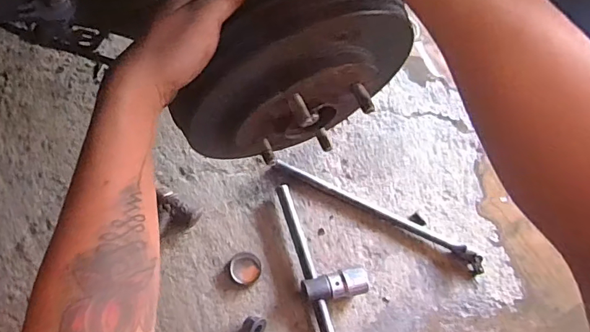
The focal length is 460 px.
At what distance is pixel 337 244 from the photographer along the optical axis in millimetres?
784

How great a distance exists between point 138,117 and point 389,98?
2.216 ft

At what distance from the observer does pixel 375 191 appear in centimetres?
83.3

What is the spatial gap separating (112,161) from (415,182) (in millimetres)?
655

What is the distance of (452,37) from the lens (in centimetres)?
28.8

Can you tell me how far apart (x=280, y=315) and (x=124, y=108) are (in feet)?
1.66

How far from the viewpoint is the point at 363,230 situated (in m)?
0.80

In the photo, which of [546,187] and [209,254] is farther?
[209,254]

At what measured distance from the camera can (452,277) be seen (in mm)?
809

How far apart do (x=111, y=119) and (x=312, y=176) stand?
0.55 m

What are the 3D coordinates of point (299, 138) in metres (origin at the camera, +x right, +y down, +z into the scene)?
(0.002, -0.028, 0.476)

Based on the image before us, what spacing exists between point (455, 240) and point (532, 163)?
0.54m

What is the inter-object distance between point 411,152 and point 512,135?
0.56 metres

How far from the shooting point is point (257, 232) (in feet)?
2.48

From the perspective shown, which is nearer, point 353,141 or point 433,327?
point 433,327

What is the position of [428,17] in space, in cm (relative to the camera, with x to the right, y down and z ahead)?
(7.2, -8.4, 28.0)

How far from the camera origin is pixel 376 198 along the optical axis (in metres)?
0.83

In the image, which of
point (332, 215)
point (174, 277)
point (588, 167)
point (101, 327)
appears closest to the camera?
point (101, 327)

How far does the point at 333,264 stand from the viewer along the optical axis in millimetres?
773

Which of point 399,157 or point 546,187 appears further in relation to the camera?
point 399,157

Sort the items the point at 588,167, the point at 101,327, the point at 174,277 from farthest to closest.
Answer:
the point at 174,277
the point at 588,167
the point at 101,327

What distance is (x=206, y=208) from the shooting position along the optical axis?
749 mm

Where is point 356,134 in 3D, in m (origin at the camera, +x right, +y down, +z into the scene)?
(0.103, -0.056, 0.867)
